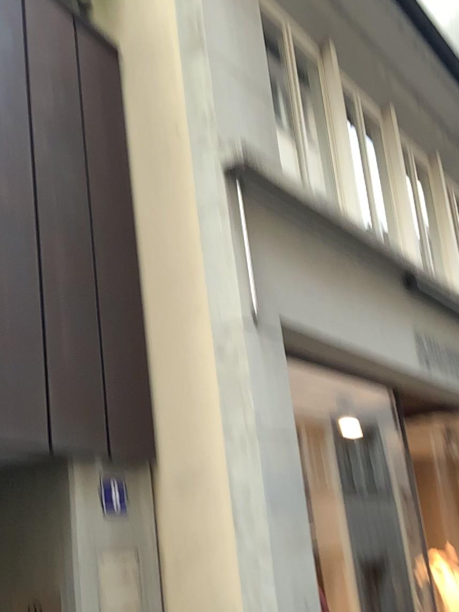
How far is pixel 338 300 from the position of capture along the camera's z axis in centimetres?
493

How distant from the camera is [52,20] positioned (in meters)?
4.15

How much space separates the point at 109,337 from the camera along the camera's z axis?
395cm

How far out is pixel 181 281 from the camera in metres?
4.27

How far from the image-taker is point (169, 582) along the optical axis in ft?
13.0

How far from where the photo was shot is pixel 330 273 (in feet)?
16.2

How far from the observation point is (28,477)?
3.57 m

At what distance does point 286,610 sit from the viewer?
12.2 ft

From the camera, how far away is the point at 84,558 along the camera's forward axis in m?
3.48

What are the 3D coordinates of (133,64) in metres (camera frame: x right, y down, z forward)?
(-0.52, -1.31, 4.72)

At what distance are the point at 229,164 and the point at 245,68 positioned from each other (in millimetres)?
758

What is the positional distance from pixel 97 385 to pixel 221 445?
643 mm

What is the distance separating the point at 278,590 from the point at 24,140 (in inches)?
88.1

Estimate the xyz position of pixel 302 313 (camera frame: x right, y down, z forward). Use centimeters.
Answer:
(39, 4, 460)

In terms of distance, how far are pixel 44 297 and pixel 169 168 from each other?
47.6 inches

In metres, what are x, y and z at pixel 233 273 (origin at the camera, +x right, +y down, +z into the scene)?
(0.02, -0.16, 4.21)
